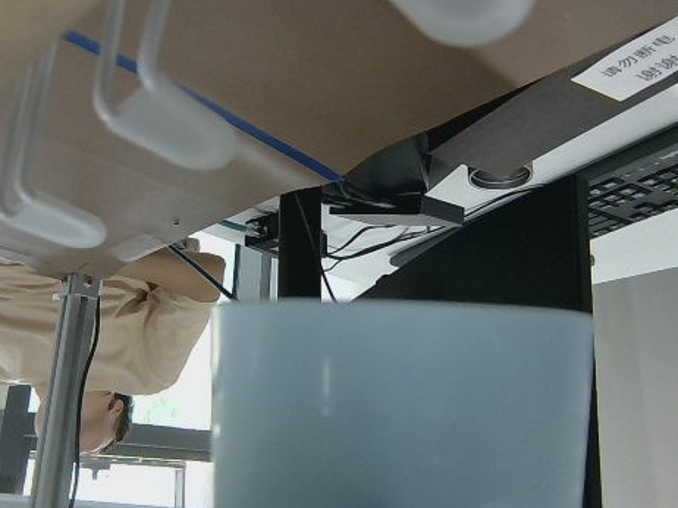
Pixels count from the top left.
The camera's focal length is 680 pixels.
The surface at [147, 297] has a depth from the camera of 1387 mm.
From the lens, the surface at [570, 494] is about 122 mm away.
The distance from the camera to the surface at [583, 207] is 424 mm.
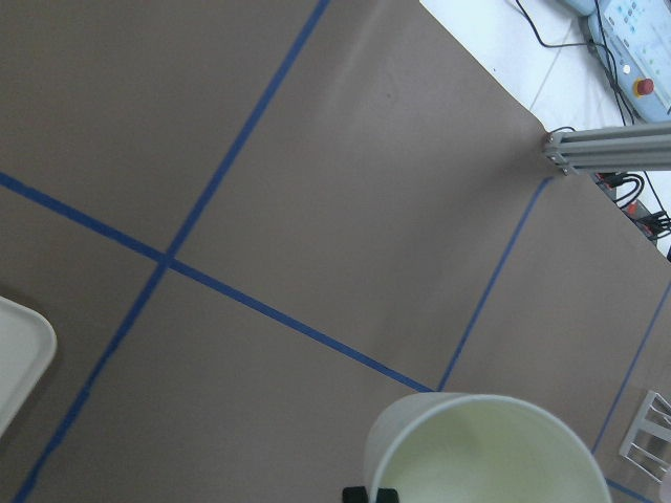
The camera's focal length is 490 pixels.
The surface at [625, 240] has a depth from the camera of 804 mm.
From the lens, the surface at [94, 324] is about 450 mm away.
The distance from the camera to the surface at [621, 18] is 845 mm.
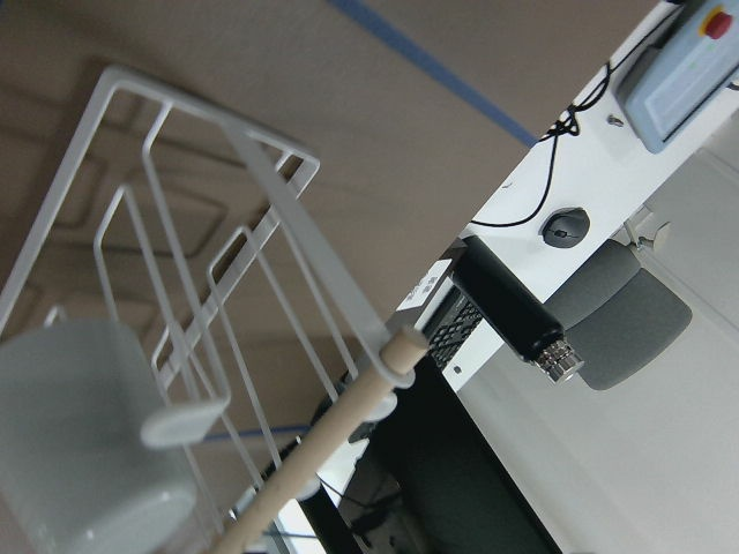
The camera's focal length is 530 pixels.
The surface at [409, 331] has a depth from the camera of 200 mm.
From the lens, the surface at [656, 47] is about 650 mm away.
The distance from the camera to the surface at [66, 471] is 188 mm.
